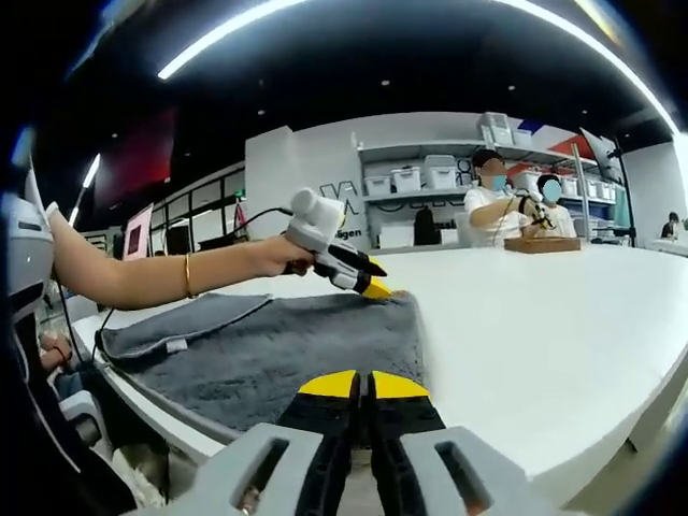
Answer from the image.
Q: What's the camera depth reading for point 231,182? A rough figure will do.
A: Close to 363 cm.
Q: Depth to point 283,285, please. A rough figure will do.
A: That's 63 cm.
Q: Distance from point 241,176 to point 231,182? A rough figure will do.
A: It's about 25 cm.
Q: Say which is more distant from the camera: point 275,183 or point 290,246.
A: The more distant is point 275,183.
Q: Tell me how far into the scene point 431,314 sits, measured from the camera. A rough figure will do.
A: The depth is 29 cm.
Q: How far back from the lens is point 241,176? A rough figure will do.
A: 358 cm.
